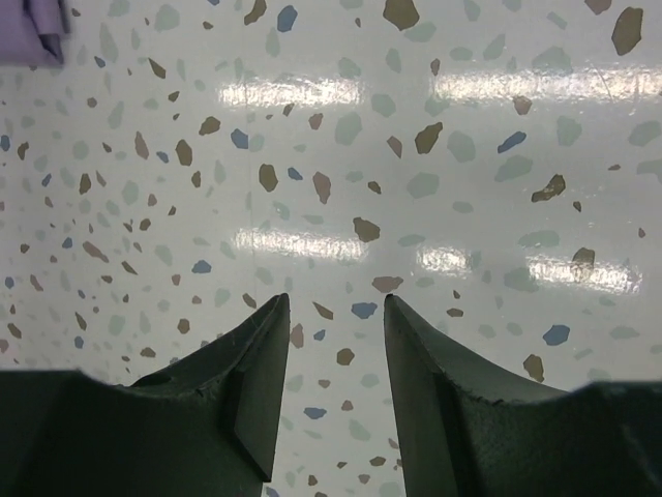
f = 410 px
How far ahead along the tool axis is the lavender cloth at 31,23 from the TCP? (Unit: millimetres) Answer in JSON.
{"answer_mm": 237}
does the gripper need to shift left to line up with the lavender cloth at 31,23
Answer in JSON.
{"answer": true}
